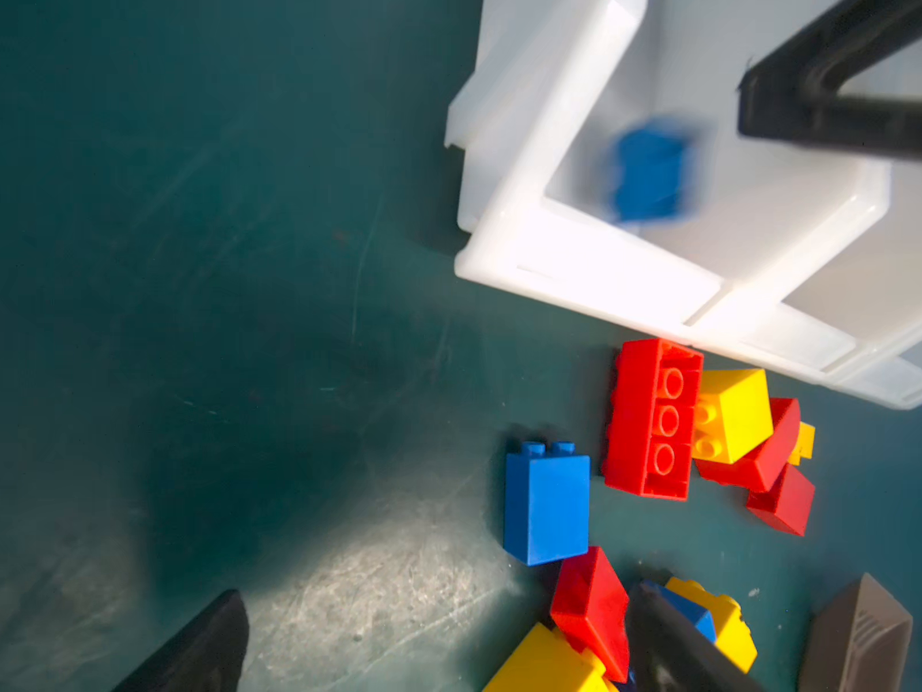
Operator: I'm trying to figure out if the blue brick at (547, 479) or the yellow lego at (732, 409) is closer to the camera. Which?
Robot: the blue brick
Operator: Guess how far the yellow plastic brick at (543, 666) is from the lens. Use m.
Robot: 0.150m
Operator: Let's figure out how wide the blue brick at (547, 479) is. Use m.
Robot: 0.035m
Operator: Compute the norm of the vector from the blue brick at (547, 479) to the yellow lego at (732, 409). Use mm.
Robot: 103mm
